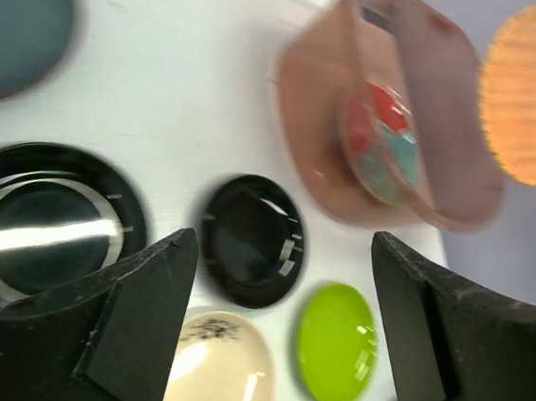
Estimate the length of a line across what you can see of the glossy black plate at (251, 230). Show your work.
True size ~ 14.7 cm
Opposite edges: (252, 175), (252, 307)
Apparent size = 307 - 175 = 132 px
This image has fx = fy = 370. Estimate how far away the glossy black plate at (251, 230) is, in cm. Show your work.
Depth = focal length * true size / apparent size = 370 * 14.7 / 132 = 41.2 cm
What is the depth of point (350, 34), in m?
0.386
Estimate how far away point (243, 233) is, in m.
0.419
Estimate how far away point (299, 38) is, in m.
0.563
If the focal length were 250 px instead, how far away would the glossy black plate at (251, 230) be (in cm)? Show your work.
Depth = focal length * true size / apparent size = 250 * 14.7 / 132 = 27.8 cm
